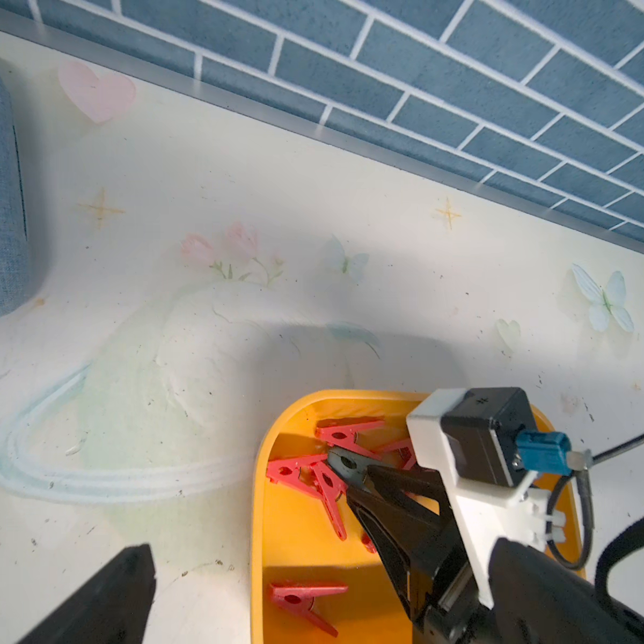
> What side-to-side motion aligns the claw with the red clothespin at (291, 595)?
Just about 20 mm left.
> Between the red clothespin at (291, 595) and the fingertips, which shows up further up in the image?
The fingertips are further up in the image.
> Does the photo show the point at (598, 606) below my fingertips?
Yes.
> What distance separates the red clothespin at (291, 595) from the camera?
244 mm.
